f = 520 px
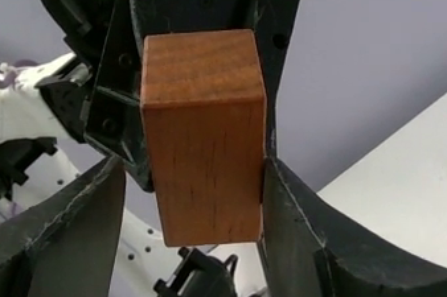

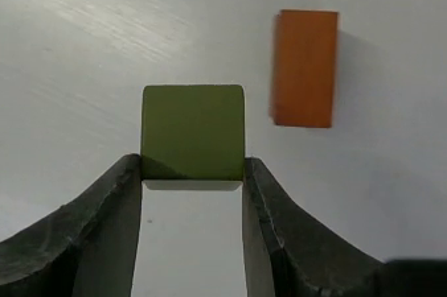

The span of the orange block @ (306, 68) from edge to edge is 3.2 cm.
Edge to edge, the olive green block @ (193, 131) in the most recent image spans 2.9 cm.
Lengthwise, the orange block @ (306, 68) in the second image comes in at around 6.0 cm.
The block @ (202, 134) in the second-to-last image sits 13.1 cm from the camera.
